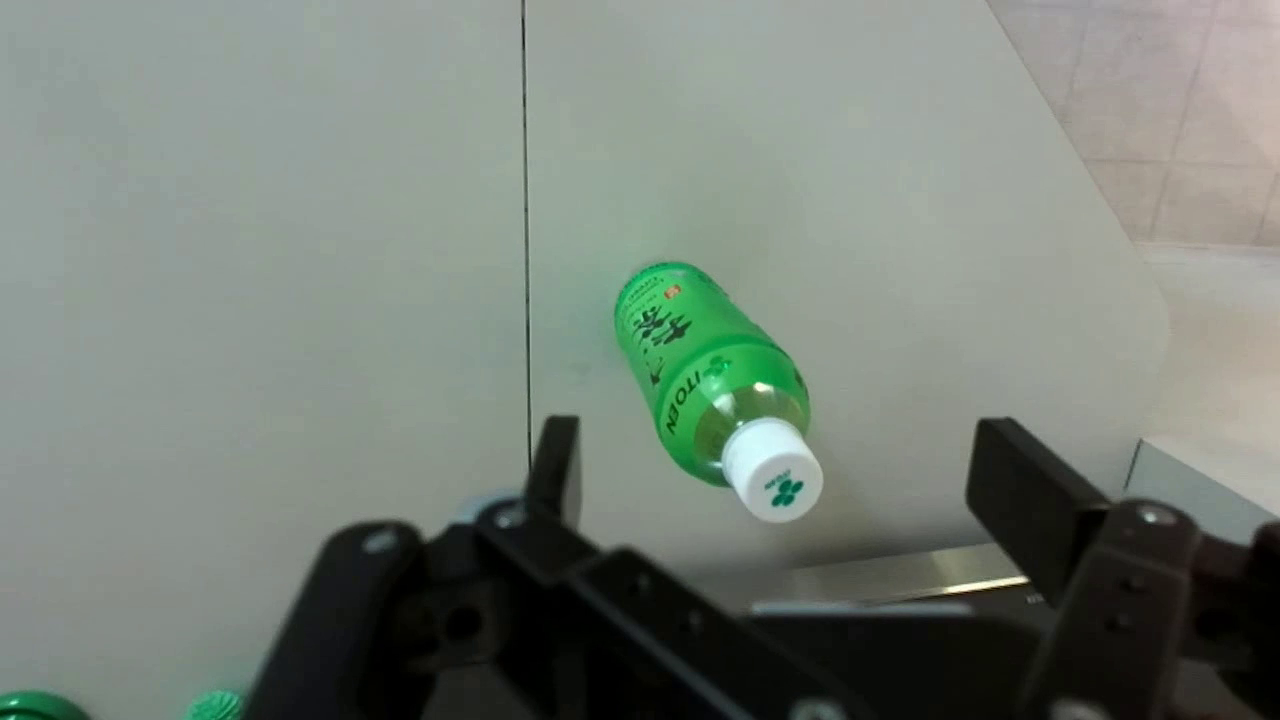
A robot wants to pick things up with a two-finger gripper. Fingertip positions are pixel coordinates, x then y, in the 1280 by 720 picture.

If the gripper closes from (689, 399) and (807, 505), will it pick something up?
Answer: Yes

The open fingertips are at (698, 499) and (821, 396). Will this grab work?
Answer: Yes

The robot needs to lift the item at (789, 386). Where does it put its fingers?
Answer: [[678, 503], [822, 372]]

